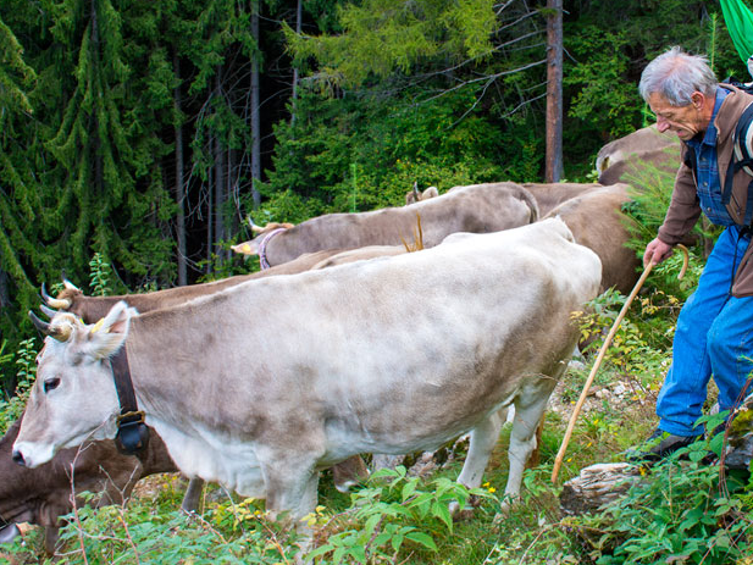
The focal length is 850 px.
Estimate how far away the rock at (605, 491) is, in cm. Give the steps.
Edge pixels: (560, 507), (639, 466)
True size ≈ 39.2 cm
Apparent size = √((639 − 560)² + (507 − 466)²) = 89 px
Depth = focal length × true size ÷ apparent size = 850 × 39.2 ÷ 89 = 374.4 cm
